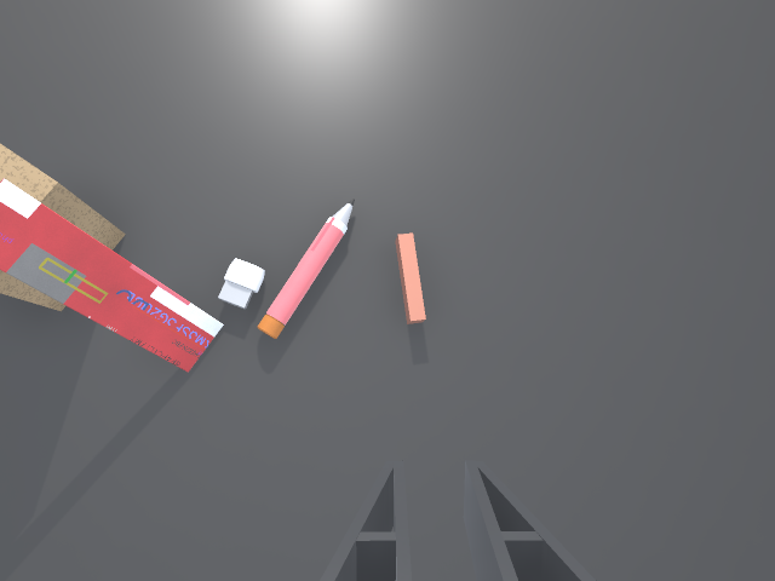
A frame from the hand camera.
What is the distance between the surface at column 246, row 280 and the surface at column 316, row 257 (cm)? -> 5
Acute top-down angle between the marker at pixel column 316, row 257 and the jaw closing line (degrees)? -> 59
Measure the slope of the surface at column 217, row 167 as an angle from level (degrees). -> 0
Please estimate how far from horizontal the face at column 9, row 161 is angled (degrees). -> 0
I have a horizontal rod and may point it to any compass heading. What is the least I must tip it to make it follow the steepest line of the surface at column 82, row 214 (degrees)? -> 90
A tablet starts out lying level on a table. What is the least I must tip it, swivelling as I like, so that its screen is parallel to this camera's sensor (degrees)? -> 13
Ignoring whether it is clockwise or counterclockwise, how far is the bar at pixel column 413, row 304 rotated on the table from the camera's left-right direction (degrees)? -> 82
